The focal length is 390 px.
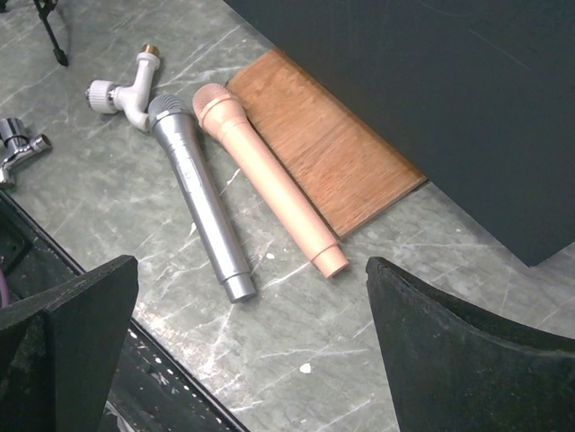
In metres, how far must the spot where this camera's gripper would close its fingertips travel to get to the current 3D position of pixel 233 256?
0.215

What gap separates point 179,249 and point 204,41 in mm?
261

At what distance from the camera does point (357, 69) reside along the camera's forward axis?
341 millimetres

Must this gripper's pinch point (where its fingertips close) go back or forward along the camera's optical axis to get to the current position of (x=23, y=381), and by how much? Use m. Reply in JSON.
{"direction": "back", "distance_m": 0.071}

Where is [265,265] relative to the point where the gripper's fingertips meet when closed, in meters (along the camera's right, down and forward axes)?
(-0.007, 0.029, 0.230)

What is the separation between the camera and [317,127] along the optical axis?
0.395 meters

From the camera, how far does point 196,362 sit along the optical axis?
36.4cm

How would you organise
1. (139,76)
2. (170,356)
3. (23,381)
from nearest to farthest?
(23,381) < (170,356) < (139,76)

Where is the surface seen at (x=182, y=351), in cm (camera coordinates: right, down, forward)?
(-10.1, 13.0, 36.9)

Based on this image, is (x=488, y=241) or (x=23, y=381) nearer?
(x=23, y=381)

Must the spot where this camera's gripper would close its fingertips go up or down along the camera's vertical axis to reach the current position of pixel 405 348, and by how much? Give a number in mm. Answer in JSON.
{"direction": "down", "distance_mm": 18}

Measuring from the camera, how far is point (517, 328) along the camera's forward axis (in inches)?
3.25

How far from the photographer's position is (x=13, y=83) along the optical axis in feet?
1.716

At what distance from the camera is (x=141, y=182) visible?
433 millimetres

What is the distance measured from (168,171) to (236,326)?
0.187 metres

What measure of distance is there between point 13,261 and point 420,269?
1.432ft

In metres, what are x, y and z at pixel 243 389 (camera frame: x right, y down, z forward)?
(-0.040, 0.156, 0.349)

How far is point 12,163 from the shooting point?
1.514 feet

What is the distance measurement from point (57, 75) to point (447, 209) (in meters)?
0.516

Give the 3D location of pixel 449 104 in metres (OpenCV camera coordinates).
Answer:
(0.118, -0.081, 0.290)

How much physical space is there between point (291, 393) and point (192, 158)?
240 millimetres

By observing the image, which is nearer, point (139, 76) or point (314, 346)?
point (314, 346)

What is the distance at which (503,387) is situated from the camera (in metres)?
0.065

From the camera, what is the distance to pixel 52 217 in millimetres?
444

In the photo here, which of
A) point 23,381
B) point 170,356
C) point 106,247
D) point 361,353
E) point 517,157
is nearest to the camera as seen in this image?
point 23,381

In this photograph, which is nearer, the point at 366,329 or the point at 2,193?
the point at 366,329

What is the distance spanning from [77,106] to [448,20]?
0.440 m
